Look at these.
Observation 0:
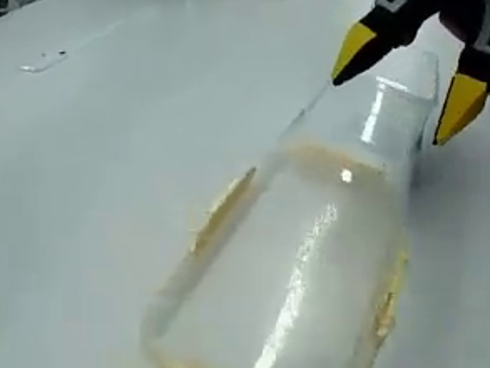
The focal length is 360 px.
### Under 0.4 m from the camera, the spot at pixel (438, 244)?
yes

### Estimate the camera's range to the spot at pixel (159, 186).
0.24 m

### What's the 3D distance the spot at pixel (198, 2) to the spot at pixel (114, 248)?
0.62 m

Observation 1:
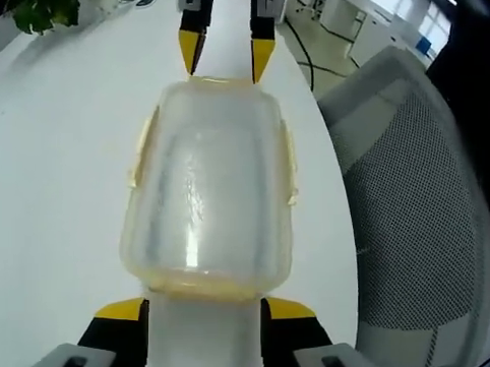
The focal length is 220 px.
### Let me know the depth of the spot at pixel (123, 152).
0.22 m

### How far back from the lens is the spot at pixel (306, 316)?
0.08 m

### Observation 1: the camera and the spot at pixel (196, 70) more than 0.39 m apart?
no

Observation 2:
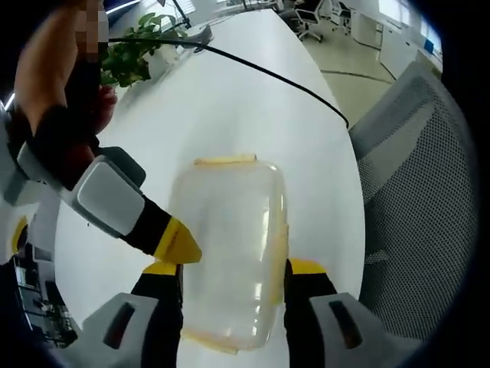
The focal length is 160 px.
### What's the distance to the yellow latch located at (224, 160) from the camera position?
0.24 m

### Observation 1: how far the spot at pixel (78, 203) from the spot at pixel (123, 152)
0.08 m

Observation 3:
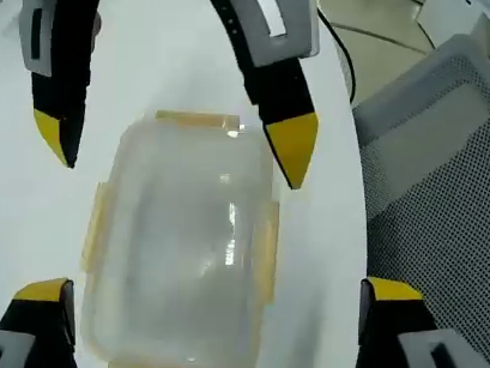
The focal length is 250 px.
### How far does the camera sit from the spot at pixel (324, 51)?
0.32 m

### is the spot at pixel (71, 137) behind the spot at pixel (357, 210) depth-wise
no

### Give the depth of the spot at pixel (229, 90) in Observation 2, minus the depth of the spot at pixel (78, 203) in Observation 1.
0.13 m

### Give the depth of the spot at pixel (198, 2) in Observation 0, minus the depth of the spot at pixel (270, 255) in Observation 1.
0.47 m

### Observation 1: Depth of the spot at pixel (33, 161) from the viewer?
0.18 m

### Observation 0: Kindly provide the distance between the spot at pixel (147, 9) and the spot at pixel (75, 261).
0.59 m

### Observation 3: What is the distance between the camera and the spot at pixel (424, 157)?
0.21 m

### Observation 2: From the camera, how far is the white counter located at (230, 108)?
0.28 m

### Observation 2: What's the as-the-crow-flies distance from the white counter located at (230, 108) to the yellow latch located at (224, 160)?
0.12 m

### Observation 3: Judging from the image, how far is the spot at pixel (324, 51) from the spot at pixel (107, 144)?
0.31 m

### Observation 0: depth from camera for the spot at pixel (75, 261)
0.19 m

